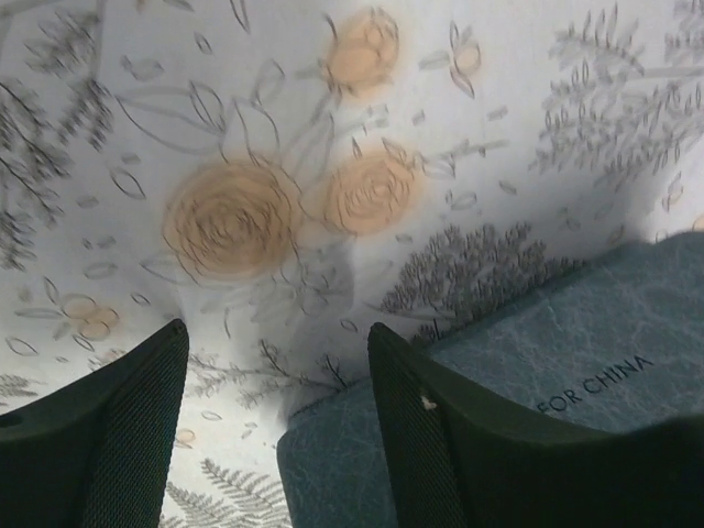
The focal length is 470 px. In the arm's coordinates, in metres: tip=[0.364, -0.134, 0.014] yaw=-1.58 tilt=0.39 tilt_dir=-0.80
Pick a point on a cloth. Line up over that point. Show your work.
Cloth: pixel (282, 171)
Spot straight below the gripper: (271, 311)
Offset right in the picture ≈ 0.003 m
Offset up in the picture ≈ 0.048 m
Picture right, in the arm's axes = (cos(yaw), sin(yaw)) = (cos(-1.58), sin(-1.58)) = (-0.009, -1.000)
Picture up, in the arm's axes = (-sin(yaw), cos(yaw)) = (1.000, -0.009)
Move = offset right × picture right + offset up × picture up = 0.003 × (-0.009, -1.000) + 0.048 × (1.000, -0.009) = (0.048, -0.003) m
New position = tip + move = (0.364, -0.134) + (0.048, -0.003) = (0.412, -0.137) m
Distance to move = √(0.048² + (-0.003)²) = 0.048 m
Already lined up (within 0.02 m)? 0.048 ≥ 0.02, so no
